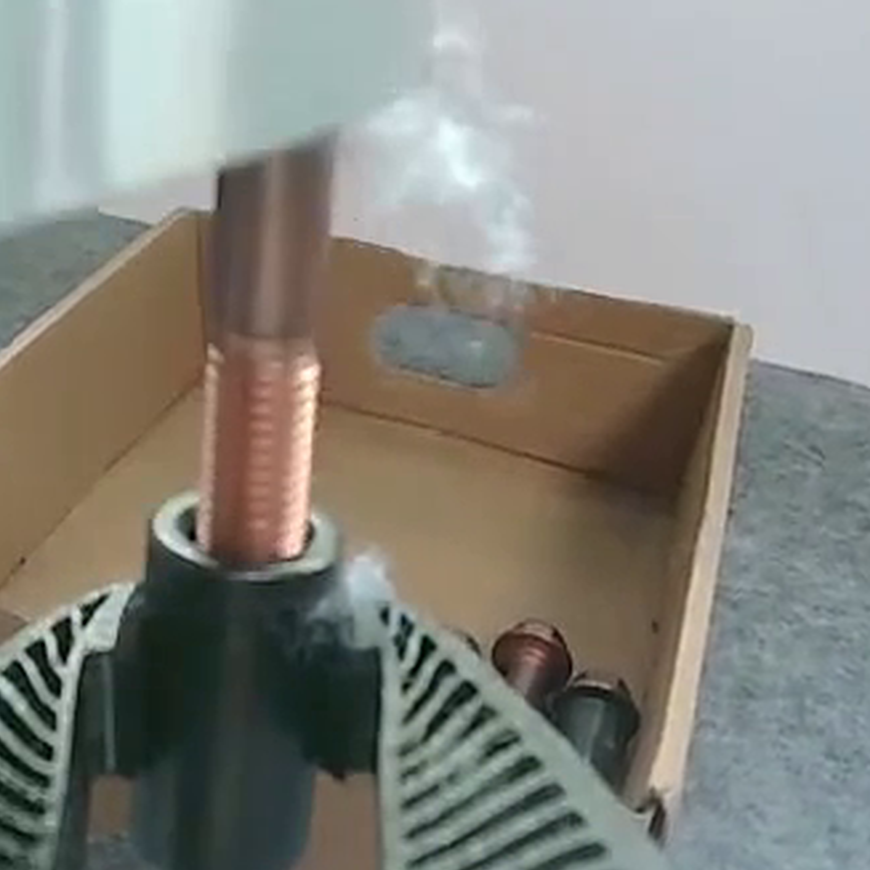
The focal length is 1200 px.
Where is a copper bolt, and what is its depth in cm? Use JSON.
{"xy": [528, 655], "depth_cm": 30.5}
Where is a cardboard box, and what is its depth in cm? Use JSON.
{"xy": [557, 496], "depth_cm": 39.2}
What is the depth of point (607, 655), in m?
0.332
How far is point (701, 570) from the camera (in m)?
0.261
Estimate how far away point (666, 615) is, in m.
0.307
